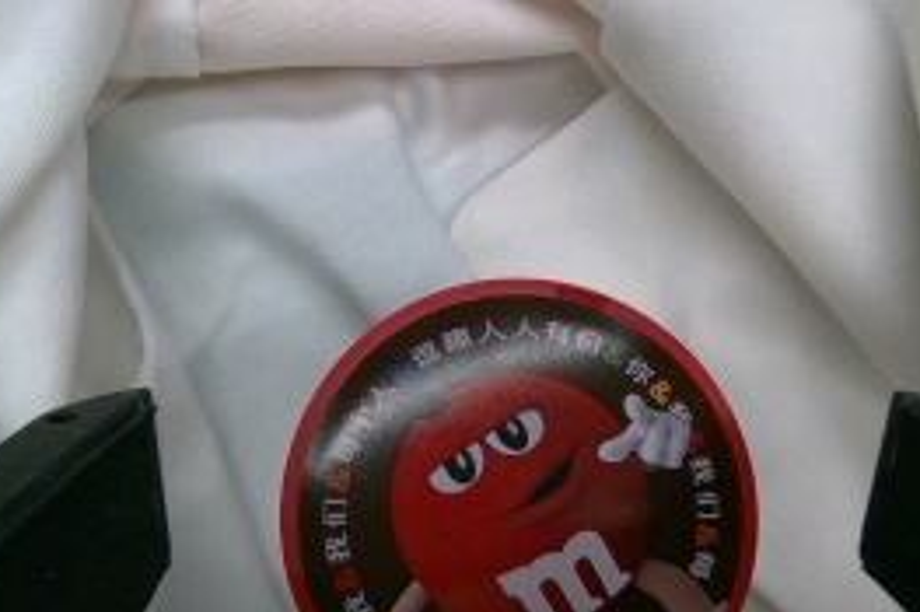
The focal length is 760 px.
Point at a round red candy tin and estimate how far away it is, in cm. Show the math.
Pixel: (519, 508)
Opposite edges: (285, 519), (753, 519)
Size in the image = 753 - 285 = 468 px
Physical size: about 6.2 cm
Distance from the camera = focal length * physical size / size in the image = 760 * 6.2 / 468 = 10.1 cm
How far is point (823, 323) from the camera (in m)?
0.174
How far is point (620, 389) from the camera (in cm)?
10.2
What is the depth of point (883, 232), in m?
0.151
